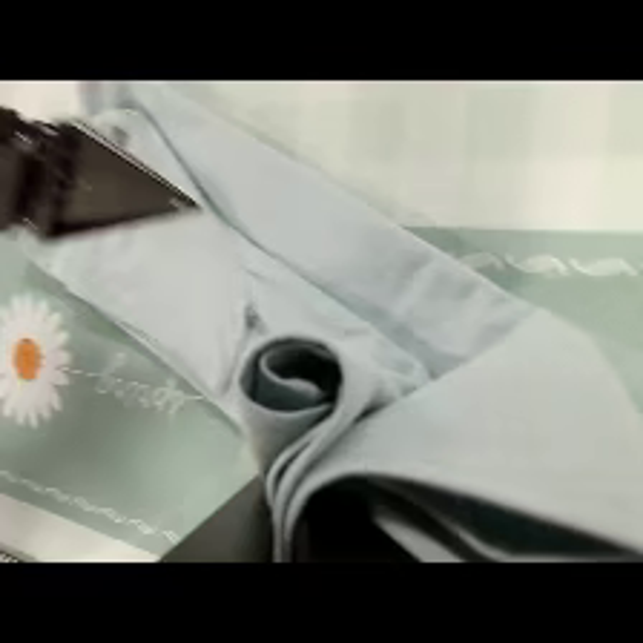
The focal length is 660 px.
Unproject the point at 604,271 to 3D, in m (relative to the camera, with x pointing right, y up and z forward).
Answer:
(0.177, 0.047, 0.360)

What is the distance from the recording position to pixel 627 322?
0.35m

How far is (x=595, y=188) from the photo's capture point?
35.9 centimetres

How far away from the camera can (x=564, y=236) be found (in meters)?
0.37

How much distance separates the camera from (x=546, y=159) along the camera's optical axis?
0.37 meters

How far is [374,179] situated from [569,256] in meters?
0.13

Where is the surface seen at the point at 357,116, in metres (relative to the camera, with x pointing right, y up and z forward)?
(0.052, 0.159, 0.434)

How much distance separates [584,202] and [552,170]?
0.083ft

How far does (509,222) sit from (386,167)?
0.290ft

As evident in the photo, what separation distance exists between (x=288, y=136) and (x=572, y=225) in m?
0.20

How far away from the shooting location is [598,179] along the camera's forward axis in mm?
358

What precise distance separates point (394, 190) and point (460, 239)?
0.06 m

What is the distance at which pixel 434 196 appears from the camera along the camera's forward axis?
0.41 m

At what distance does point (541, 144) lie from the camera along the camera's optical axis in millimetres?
375

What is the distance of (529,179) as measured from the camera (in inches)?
14.85

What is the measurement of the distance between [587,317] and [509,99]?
0.441ft

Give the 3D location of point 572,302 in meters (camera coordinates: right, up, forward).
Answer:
(0.164, 0.031, 0.368)

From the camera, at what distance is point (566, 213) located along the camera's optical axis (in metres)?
0.37
